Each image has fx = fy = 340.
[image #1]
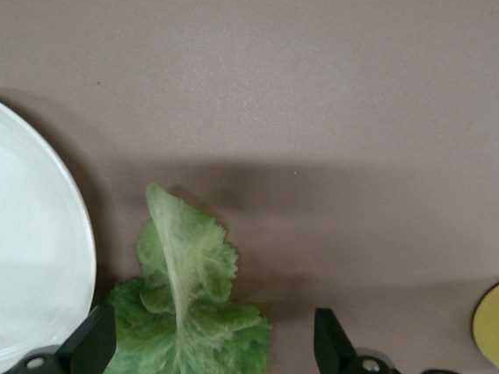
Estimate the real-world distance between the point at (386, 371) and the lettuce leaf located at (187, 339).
134 millimetres.
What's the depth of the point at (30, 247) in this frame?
206 millimetres.
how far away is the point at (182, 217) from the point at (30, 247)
102 millimetres.
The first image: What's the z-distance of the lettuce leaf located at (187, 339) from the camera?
203 millimetres.
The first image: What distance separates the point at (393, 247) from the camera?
214 millimetres.
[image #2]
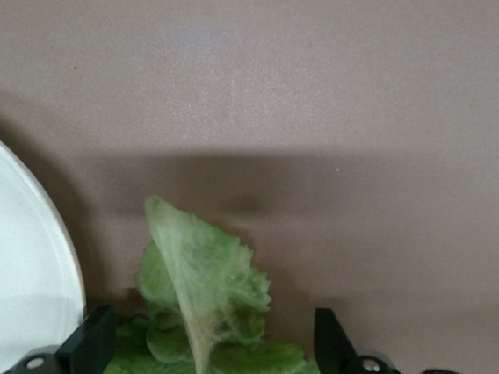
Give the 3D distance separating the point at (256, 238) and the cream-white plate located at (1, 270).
124 millimetres.
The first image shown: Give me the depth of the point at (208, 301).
200 millimetres.
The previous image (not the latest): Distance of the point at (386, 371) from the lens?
101 millimetres.
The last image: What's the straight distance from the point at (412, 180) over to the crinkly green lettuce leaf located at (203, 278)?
106 millimetres.
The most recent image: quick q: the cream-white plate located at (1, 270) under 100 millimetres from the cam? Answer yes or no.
No.
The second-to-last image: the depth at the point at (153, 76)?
197 millimetres.
